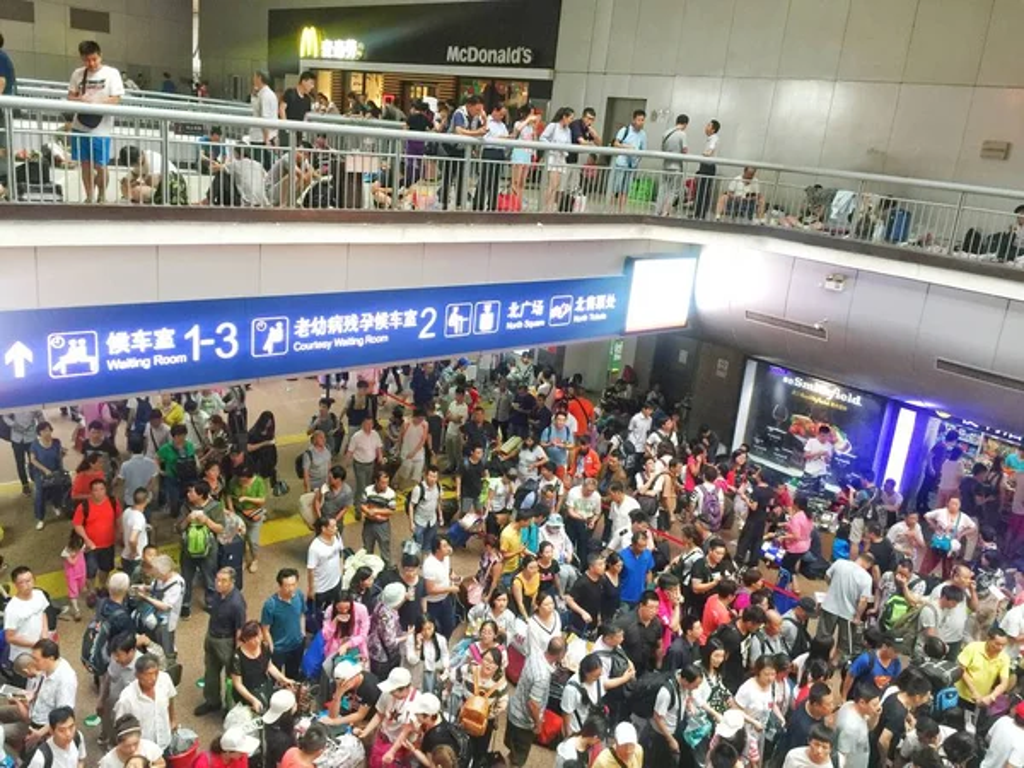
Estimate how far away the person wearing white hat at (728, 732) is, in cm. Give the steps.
Edges: (737, 709), (737, 755)
True span ≈ 33.0 cm
Apparent span = 755 - 709 = 46 px
Focal length ≈ 870 px
Depth = focal length × true span / apparent span = 870 × 33.0 / 46 = 624.1 cm
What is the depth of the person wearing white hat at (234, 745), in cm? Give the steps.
Edges: (216, 738), (252, 755)
True span ≈ 23.9 cm
Apparent span = √((252 - 216)² + (755 - 738)²) = 40 px
Depth = focal length × true span / apparent span = 870 × 23.9 / 40 = 519.8 cm
